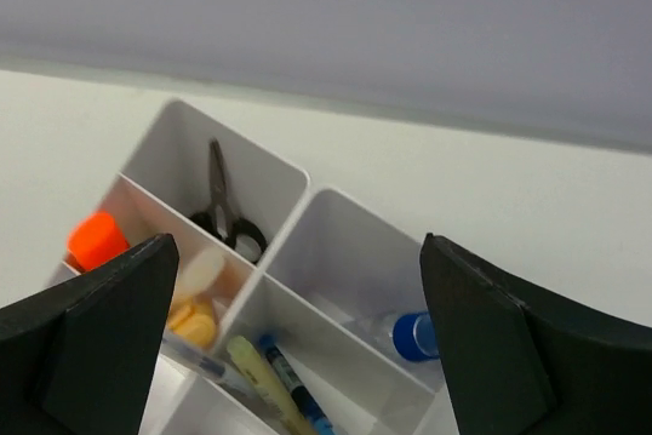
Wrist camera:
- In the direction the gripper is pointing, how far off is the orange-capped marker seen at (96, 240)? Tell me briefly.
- That'd be 50 mm.
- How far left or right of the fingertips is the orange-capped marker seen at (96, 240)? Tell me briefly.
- Something like 100 mm left.
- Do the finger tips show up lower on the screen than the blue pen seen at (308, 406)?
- No.
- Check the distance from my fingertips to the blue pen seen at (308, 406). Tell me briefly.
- About 135 mm from the blue pen seen at (308, 406).
